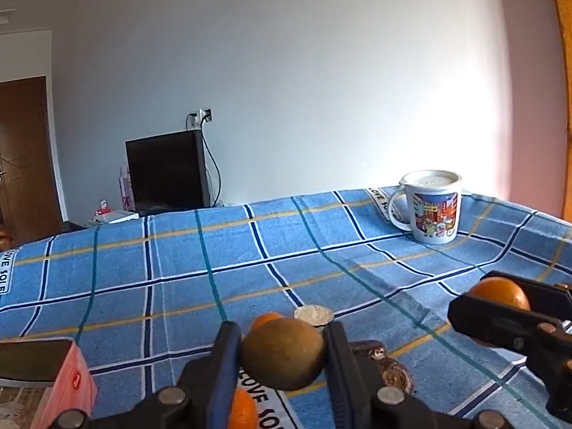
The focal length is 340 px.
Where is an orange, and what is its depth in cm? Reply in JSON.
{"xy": [498, 295], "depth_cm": 13.4}
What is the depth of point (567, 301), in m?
0.12
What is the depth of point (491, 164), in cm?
99.8
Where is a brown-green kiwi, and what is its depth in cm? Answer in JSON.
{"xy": [282, 353], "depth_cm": 10.3}
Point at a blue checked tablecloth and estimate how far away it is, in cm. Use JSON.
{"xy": [180, 277], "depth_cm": 41.4}
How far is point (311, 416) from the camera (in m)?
0.20
